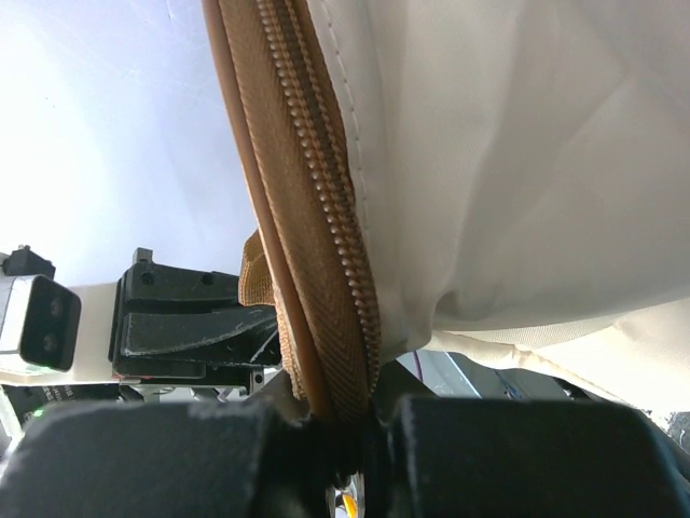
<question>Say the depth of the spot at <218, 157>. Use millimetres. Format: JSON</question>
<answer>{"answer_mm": 721}</answer>
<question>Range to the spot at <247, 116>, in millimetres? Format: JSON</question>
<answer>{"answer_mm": 77}</answer>
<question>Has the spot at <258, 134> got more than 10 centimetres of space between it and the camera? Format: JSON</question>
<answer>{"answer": false}</answer>
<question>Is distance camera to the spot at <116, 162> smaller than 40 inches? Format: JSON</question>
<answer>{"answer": true}</answer>
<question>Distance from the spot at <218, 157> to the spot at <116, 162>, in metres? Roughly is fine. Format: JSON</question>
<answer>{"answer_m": 0.16}</answer>
